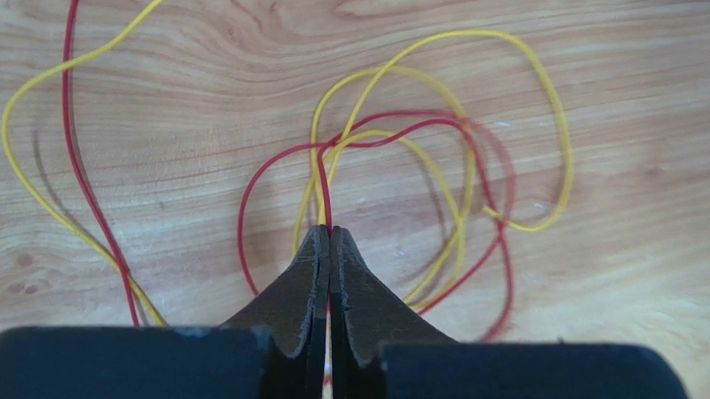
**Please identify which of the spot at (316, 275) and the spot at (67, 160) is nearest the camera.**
The spot at (316, 275)

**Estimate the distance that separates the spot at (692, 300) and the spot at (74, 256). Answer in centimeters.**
27.9cm

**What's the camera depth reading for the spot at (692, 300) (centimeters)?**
24.5cm

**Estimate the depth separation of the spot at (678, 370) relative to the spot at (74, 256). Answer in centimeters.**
6.2cm

